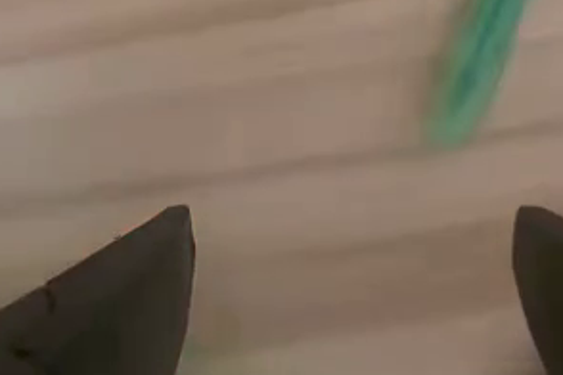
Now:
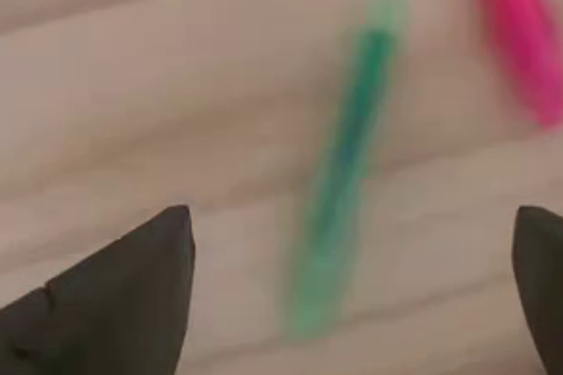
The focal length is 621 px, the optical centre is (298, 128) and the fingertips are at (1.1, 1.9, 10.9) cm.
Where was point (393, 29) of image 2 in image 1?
out of view
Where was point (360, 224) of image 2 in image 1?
[518, 34]
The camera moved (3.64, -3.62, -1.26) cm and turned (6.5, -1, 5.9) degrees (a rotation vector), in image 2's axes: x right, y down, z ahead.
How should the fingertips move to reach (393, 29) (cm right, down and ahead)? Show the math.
Match in image 1: out of view, so can't triangulate
Estimated depth ≈ 15.5 cm
Right of the camera = (x − centre x) × depth / focal length = (393 − 298) × 15.5 / 621 = 2.4 cm
Down from the camera = (y − centre y) × depth / focal length = (29 − 128) × 15.5 / 621 = -2.5 cm
Offset = (right, down, depth) − fingertips = (2.4, -2.5, 15.5) − (1.1, 1.9, 10.9) = (1.3, -4.4, 4.6) cm
Between the fingers? no
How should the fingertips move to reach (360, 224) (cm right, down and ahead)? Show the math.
Match in image 1: (518, 34)
Lens distortion: small
Corrected for the turn = (518, 34) rotated by (-6.5, 1, -5.9) degrees = (520, 82)
Disparity in x = 520 − 360 = 160 px
Pixels from centre = 520 − 298 = 222 px
Depth = (focal length × move right − pixels from centre × move ahead) / disparity = (621 × 3.64 − 222 × (-1.26)) / 160 = (2260.44 − (-279.72)) / 160 = 2540.16 / 160 = 15.9 cm
Right of the camera = (x − centre x) × depth / focal length = (360 − 298) × 15.9 / 621 = 1.6 cm
Down from the camera = (y − centre y) × depth / focal length = (224 − 128) × 15.9 / 621 = 2.5 cm
Offset = (right, down, depth) − fingertips = (1.6, 2.5, 15.9) − (1.1, 1.9, 10.9) = (0.5, 0.6, 5.0) cm
Between the fingers? no
